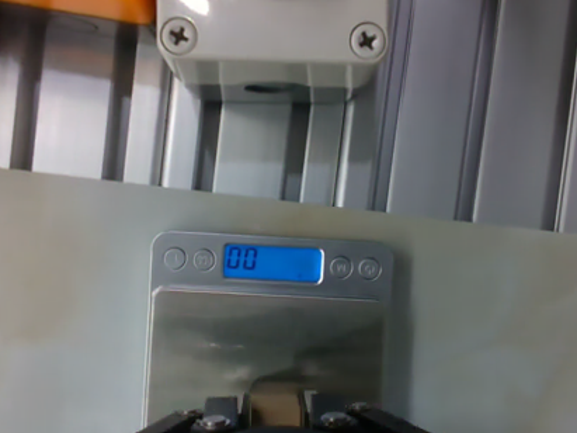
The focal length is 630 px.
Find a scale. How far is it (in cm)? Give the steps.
Pixel: (271, 304)
Edge pixels: (148, 326), (384, 337)
Apparent size = sqrt((384 - 148)^2 + (337 - 326)^2) = 236 px
Real size: about 10.0 cm
Depth = focal length * real size / apparent size = 630 * 10.0 / 236 = 26.7 cm
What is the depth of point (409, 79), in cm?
28.2
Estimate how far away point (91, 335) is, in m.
0.278
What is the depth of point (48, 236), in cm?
27.6
